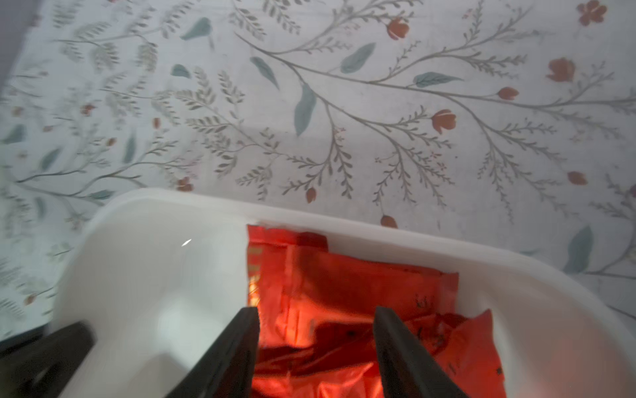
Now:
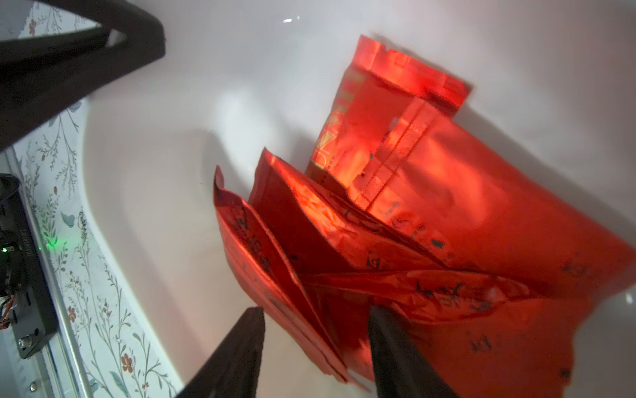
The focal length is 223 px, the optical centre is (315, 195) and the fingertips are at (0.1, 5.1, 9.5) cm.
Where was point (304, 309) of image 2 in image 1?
out of view
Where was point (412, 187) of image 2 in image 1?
[314, 302]
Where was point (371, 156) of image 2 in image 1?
[281, 295]
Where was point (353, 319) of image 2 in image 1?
out of view
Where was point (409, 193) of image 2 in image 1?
[315, 307]
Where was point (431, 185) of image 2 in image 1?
[326, 294]
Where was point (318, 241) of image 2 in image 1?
out of view
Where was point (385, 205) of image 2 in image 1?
[305, 325]
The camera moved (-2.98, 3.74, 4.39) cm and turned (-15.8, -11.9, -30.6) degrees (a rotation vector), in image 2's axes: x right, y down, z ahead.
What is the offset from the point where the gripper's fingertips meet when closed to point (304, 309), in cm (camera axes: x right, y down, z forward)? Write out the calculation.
Same point in image 1: out of view, so can't triangulate
Estimated depth ≈ 9.3 cm
Right of the camera ≈ -0.5 cm
Down from the camera ≈ 4.4 cm
From the fingertips = (right, down, depth) - fingertips = (-0.5, 4.4, 9.3) - (0.1, 5.1, 9.5) = (-0.6, -0.7, -0.2) cm
Would the fingertips close on that exact spot? yes
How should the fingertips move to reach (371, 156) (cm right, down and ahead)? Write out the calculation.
Same point in image 1: (281, 295)
Lens distortion: small, but non-square pixels can throw off triangulation
Estimated depth ≈ 10.5 cm
Right of the camera = (x - centre x) · depth / focal length = (371 - 315) · 10.5 / 223 = 2.6 cm
Down from the camera = (y - centre y) · depth / focal length = (156 - 195) · 10.5 / 223 = -1.8 cm
From the fingertips = (right, down, depth) - fingertips = (2.6, -1.8, 10.5) - (0.1, 5.1, 9.5) = (2.5, -6.9, 1.0) cm
Would the fingertips close on that exact spot? no
